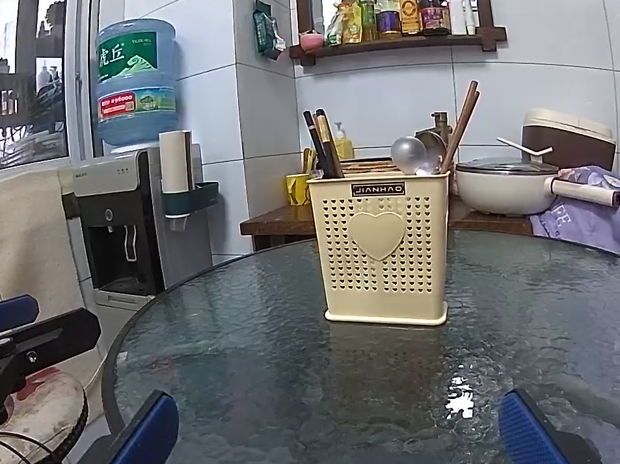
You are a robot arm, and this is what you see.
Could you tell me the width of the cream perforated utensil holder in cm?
13.3
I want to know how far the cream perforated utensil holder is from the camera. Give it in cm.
39.8
